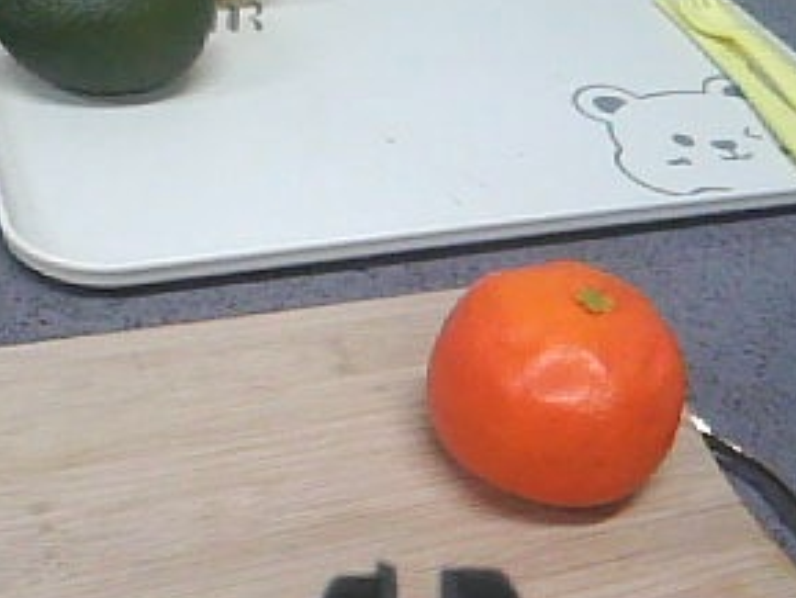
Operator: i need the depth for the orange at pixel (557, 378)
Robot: Roughly 34.6 centimeters from the viewpoint.
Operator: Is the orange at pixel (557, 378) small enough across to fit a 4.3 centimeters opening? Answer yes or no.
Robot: No.
